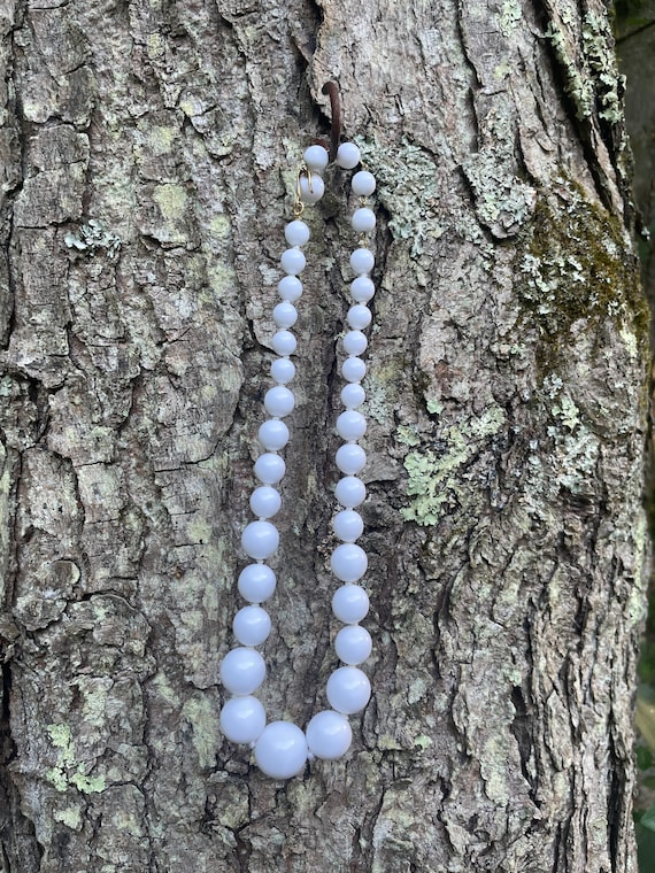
- depth of the white bead near x=280, y=750
- I'd estimate 29.5 centimetres.
- What depth does the camera see the white beaded necklace near x=267, y=501 at?
- That's 31.1 centimetres.
- Tell me the distance from the viewpoint to the point at x=324, y=731.
- 29.7 centimetres or so.
- How far is the white beaded necklace near x=267, y=501 from the point at x=41, y=164?
- They're about 14.2 centimetres apart.
- Tell me the distance from the viewpoint to the point at x=41, y=164.
- Roughly 30.6 centimetres from the viewpoint.
